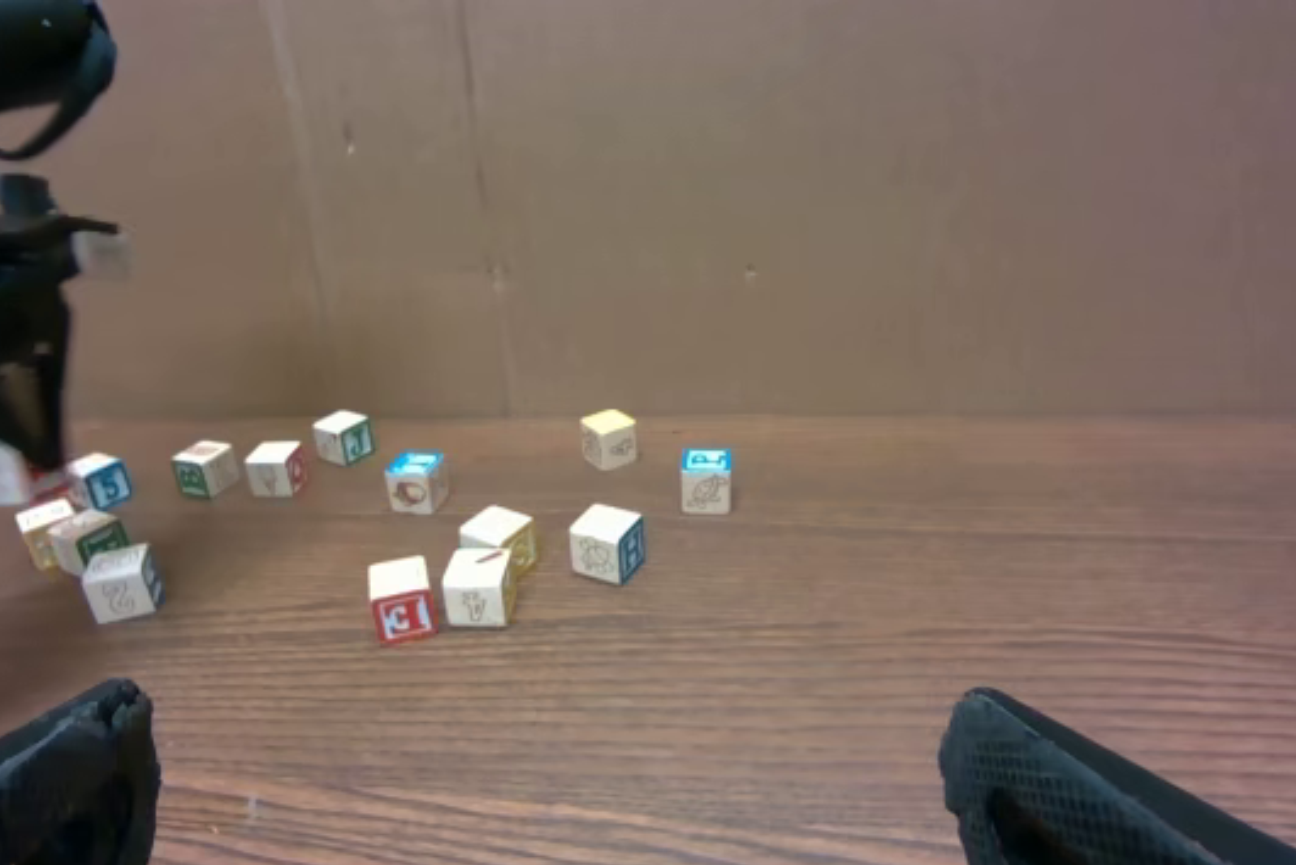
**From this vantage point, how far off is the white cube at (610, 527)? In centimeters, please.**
43.2

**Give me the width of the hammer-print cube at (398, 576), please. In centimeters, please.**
3.0

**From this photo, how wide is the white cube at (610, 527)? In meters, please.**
0.041

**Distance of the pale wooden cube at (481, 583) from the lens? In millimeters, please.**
395

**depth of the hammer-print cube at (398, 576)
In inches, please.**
15.8

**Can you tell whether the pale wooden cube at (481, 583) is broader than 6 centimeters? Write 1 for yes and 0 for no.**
0

